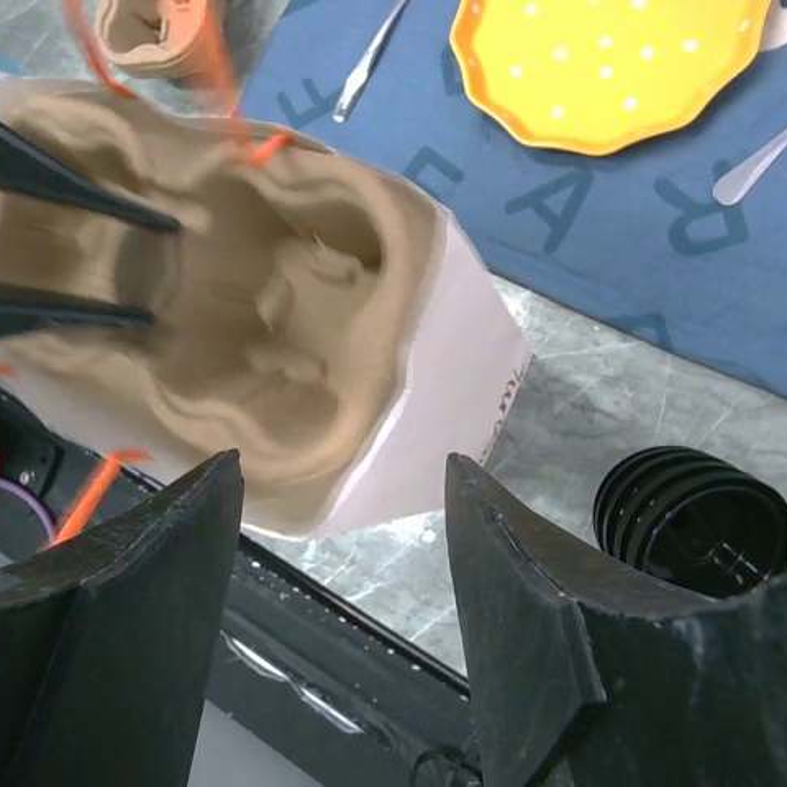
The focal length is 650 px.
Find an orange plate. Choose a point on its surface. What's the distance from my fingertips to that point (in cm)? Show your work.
Where the fingertips would meet: at (340, 470), depth ≈ 14.9 cm
Orange plate: at (592, 77), depth ≈ 42.8 cm
Ahead = object depth − fingertip depth = 42.8 − 14.9 = 27.9 cm
Right of the fingertips ≈ 15.9 cm
Down from the fingertips ≈ -22.7 cm
Distance = √(ahead² + right² + down²) = √(27.9² + 15.9² + (-22.7)²) = 39.3 cm
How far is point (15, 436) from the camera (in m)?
0.58
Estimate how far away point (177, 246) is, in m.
0.24
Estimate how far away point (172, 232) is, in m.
0.23
